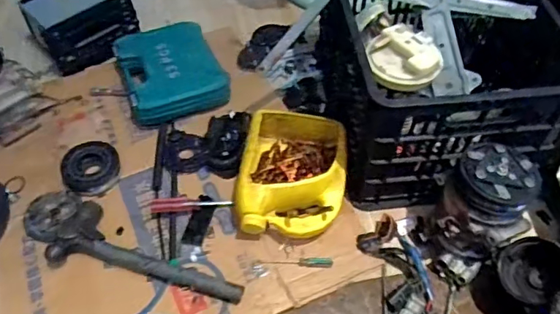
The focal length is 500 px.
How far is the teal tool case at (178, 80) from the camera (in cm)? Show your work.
Opposite edges: (128, 101), (227, 72)
Physical span ≈ 22.2 cm
Span in the image = √((227 - 128)² + (101 - 72)²) = 103 px
Distance from the camera = focal length × physical span / span in the image = 500 × 22.2 / 103 = 107.8 cm
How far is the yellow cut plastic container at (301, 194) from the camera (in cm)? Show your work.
Opposite edges: (291, 111), (291, 238)
Physical span ≈ 22.3 cm
Span in the image = 238 - 111 = 127 px
Distance from the camera = focal length × physical span / span in the image = 500 × 22.3 / 127 = 87.8 cm
